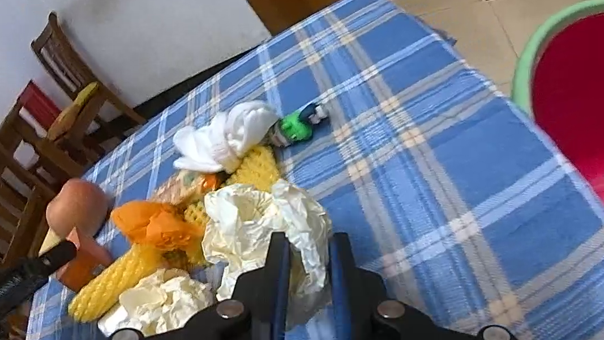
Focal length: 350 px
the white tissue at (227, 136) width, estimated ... 4.0 cm.
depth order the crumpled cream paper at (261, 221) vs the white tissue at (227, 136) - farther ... The white tissue.
